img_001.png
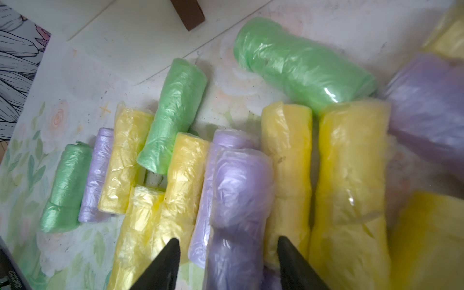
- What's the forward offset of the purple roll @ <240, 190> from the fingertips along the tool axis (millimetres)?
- around 11mm
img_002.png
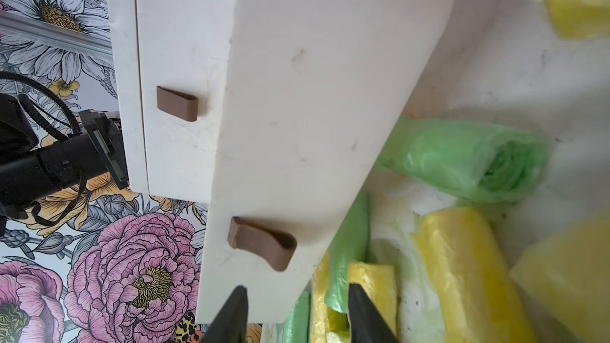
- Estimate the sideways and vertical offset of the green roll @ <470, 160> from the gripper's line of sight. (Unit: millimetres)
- right 77mm, up 39mm
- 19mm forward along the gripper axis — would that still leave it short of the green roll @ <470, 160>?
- yes
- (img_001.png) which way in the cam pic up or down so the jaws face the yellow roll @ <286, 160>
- up
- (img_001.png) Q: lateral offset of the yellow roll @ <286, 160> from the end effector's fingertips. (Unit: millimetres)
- right 38mm
